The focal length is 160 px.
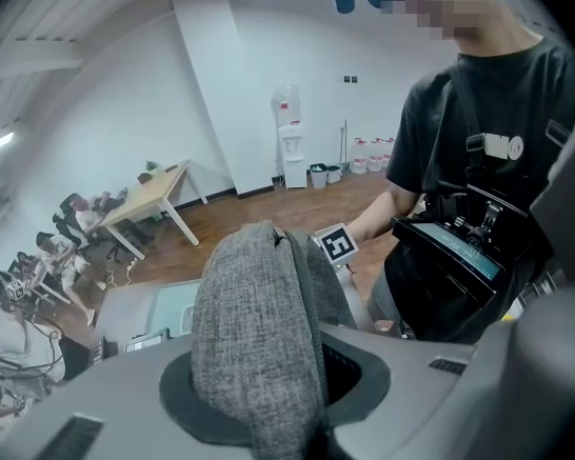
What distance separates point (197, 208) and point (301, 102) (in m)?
2.32

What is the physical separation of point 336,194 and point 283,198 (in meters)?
0.81

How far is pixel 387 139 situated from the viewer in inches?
108.77

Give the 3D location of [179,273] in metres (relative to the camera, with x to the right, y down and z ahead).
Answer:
(-1.209, 0.479, 1.516)

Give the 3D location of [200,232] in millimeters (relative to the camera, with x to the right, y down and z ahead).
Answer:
(-1182, 19, 1984)

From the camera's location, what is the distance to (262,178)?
2.41 metres

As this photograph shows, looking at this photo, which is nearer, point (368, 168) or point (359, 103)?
point (359, 103)

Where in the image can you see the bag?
(255, 322)

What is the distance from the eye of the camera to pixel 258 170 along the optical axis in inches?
90.62

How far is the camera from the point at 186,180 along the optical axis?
7.205 ft

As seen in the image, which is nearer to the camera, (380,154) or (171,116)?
(171,116)

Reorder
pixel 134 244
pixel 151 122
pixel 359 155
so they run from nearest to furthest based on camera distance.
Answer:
pixel 151 122
pixel 134 244
pixel 359 155

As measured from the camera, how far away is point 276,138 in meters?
2.18

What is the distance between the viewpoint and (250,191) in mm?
2451

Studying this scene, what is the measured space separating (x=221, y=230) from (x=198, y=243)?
349 mm

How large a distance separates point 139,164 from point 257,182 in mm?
1828

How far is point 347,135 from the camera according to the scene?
2.52m

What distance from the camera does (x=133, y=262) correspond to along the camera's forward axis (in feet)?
5.39
